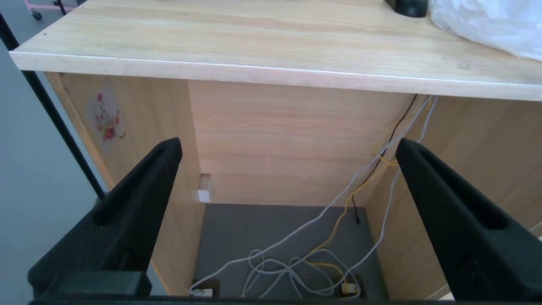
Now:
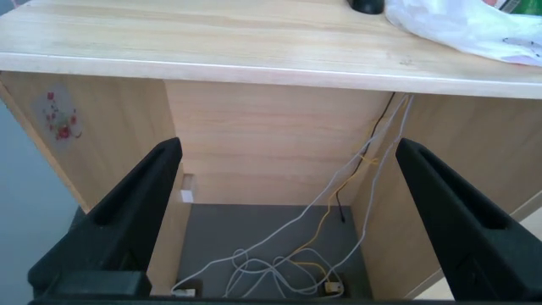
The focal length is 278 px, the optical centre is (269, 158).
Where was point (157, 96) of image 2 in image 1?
[182, 96]
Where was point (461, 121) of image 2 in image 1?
[489, 124]
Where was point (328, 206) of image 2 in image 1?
[344, 207]
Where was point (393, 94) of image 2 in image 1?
[415, 96]
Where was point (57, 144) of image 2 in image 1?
[103, 145]
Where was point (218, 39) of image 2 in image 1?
[277, 42]
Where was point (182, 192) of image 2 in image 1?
[199, 192]
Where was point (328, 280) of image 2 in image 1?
[345, 281]
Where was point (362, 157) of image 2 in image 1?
[381, 158]
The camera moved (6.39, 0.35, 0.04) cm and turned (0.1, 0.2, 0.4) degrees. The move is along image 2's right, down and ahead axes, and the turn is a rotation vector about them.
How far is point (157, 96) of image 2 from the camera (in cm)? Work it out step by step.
In image 1: (182, 96)
Lens distortion: small
Without the rotation = (182, 96) rotated by (-0.1, -0.2, -0.4) degrees = (181, 97)
Disparity in x = 181 - 157 = 24 px
Pixels from centre = 181 - 269 = -88 px
Depth = (focal length · move right - pixels from centre · move ahead) / disparity = (278 · 6.39 - (-88) · 0.04) / 24 = (1776.42 - (-3.52)) / 24 = 1779.94 / 24 = 74.2 cm
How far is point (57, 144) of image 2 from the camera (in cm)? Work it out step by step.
In image 1: (103, 145)
Lens distortion: small
Without the rotation = (103, 145) rotated by (-0.1, -0.2, -0.4) degrees = (102, 147)
Disparity in x = 102 - 57 = 45 px
Pixels from centre = 102 - 269 = -167 px
Depth = (focal length · move right - pixels from centre · move ahead) / disparity = (278 · 6.39 - (-167) · 0.04) / 45 = (1776.42 - (-6.68)) / 45 = 1783.1 / 45 = 39.6 cm
